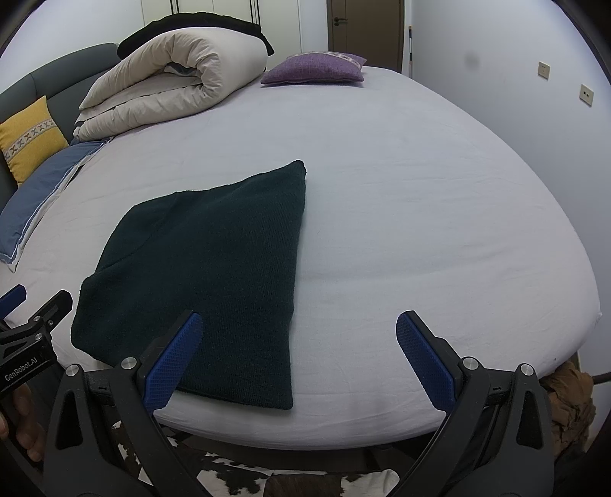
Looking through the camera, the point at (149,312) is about 19.3 centimeters away.
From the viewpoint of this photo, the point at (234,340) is 17.8 centimeters away.
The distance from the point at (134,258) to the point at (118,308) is 6.7 centimeters.
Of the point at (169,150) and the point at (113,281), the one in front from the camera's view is the point at (113,281).
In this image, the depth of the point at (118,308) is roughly 19.3 centimeters.
